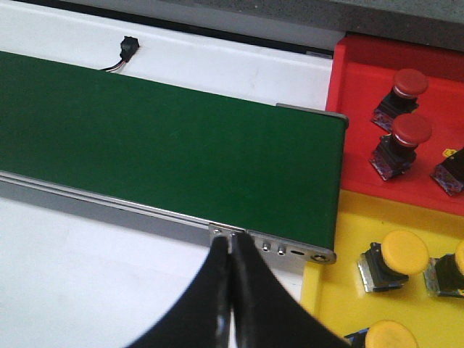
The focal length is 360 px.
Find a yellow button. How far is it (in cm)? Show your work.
Position in the image: (404, 253)
Edges: (399, 272), (410, 232)
Size in the image = √((410 − 399)² + (272 − 232)²) = 41 px
True size ≈ 3.5 cm
Depth = focal length × true size ÷ size in the image = 360 × 3.5 ÷ 41 = 30.7 cm
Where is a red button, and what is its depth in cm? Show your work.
Position in the image: (409, 81)
Edges: (394, 82), (428, 82)
Size in the image = 428 − 394 = 34 px
True size ≈ 3.6 cm
Depth = focal length × true size ÷ size in the image = 360 × 3.6 ÷ 34 = 38.1 cm
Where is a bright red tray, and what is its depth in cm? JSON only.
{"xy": [366, 61], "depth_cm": 51.1}
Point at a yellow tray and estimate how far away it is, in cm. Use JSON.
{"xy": [334, 296], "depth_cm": 34.7}
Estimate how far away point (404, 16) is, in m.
0.440
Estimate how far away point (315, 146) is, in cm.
36.0
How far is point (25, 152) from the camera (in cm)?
35.3
